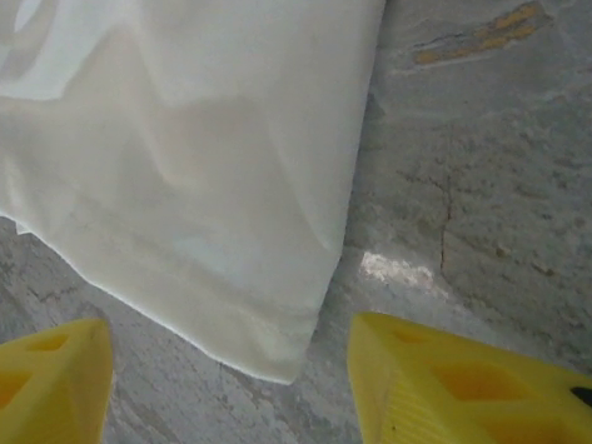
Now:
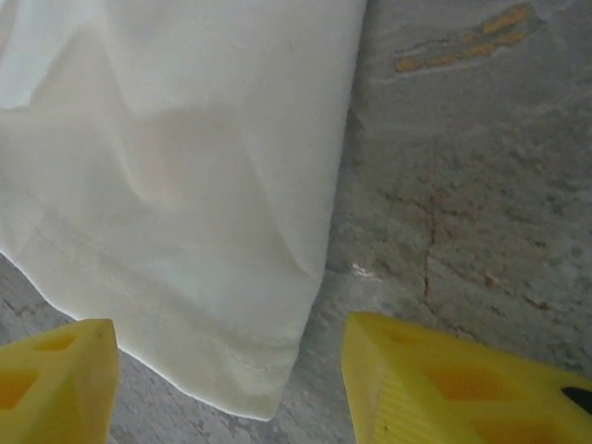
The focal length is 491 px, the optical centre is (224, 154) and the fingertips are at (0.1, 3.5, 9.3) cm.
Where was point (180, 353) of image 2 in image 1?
[210, 326]
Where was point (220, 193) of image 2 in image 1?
[249, 177]
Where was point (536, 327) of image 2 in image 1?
[543, 291]
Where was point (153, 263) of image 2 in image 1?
[182, 242]
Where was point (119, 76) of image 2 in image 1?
[153, 70]
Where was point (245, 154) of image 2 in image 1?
[273, 141]
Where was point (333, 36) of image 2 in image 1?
[357, 32]
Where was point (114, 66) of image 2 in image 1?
[149, 60]
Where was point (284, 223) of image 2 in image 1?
[310, 203]
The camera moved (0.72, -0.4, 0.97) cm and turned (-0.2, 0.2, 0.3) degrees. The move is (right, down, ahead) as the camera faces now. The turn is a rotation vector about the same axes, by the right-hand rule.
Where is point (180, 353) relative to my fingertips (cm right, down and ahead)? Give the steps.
In image 1: (210, 326)
Lens distortion: small
Without the rotation = (210, 326) rotated by (0.2, -0.2, -0.3) degrees = (209, 324)
Disparity in x = 209 - 180 = 29 px
Pixels from centre = 209 - 224 = -15 px
Depth = (focal length × move right - pixels from centre × move ahead) / disparity = (491 × 0.72 - (-15) × 0.97) / 29 = (353.52 - (-14.55)) / 29 = 368.07 / 29 = 12.7 cm
Right of the camera = (x - centre x) × depth / focal length = (180 - 224) × 12.7 / 491 = -1.1 cm
Down from the camera = (y - centre y) × depth / focal length = (353 - 154) × 12.7 / 491 = 5.1 cm
Offset = (right, down, depth) - fingertips = (-1.1, 5.1, 12.7) - (0.1, 3.5, 9.3) = (-1.2, 1.6, 3.4) cm
Is that point where the fingertips would close? no
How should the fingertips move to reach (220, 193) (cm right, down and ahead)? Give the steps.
In image 1: (249, 177)
Lens distortion: small
Without the rotation = (249, 177) rotated by (0.2, -0.2, -0.3) degrees = (247, 175)
Disparity in x = 247 - 220 = 27 px
Pixels from centre = 247 - 224 = 23 px
Depth = (focal length × move right - pixels from centre × move ahead) / disparity = (491 × 0.72 - 23 × 0.97) / 27 = (353.52 - 22.31) / 27 = 331.21 / 27 = 12.3 cm
Right of the camera = (x - centre x) × depth / focal length = (220 - 224) × 12.3 / 491 = -0.1 cm
Down from the camera = (y - centre y) × depth / focal length = (193 - 154) × 12.3 / 491 = 1.0 cm
Offset = (right, down, depth) - fingertips = (-0.1, 1.0, 12.3) - (0.1, 3.5, 9.3) = (-0.2, -2.5, 3.0) cm
Is that point where the fingertips would close? no
